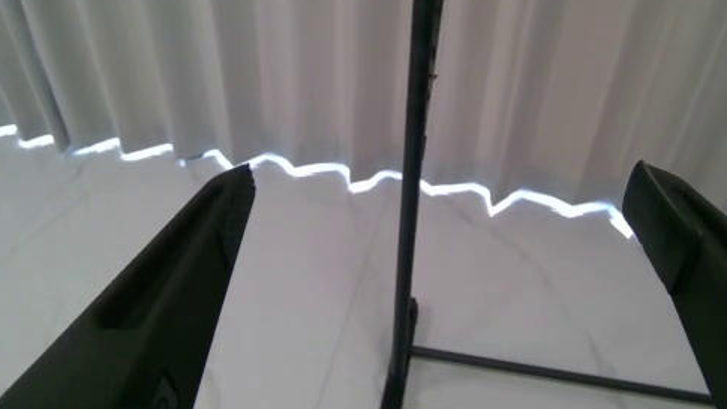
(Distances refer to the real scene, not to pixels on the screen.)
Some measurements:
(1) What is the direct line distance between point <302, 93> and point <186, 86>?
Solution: It comes to 0.34 metres.
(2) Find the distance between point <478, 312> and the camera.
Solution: It's about 1.06 metres away.
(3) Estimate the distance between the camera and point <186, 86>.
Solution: It's 1.43 metres away.
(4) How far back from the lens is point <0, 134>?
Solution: Point <0, 134> sits about 1.63 metres away.
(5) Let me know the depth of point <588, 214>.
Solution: Estimated at 1.36 metres.
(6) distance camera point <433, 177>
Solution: About 1.44 metres.
